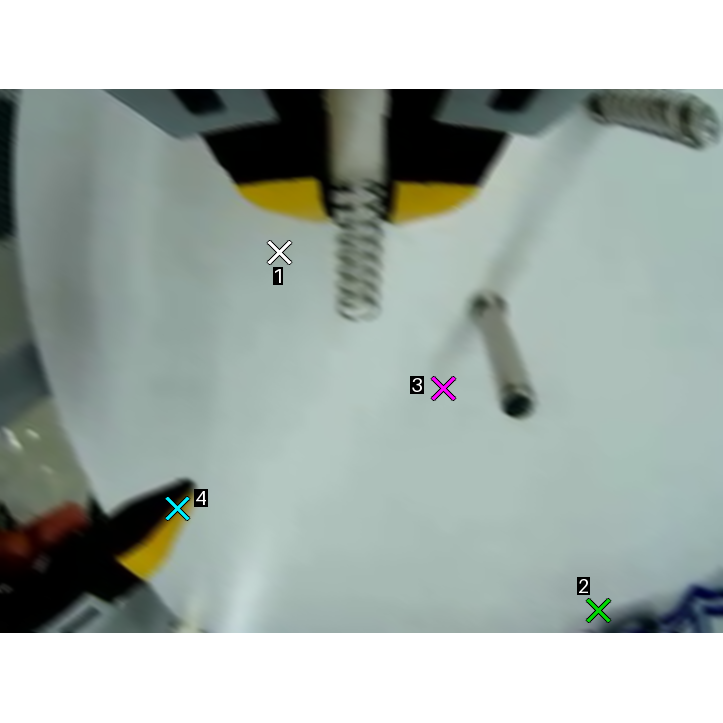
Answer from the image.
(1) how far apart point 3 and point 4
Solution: 134 millimeters.
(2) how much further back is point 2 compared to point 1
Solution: 389 millimeters.
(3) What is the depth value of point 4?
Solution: 128 millimeters.
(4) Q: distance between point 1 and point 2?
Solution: 858 millimeters.
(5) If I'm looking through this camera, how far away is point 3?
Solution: 182 millimeters.
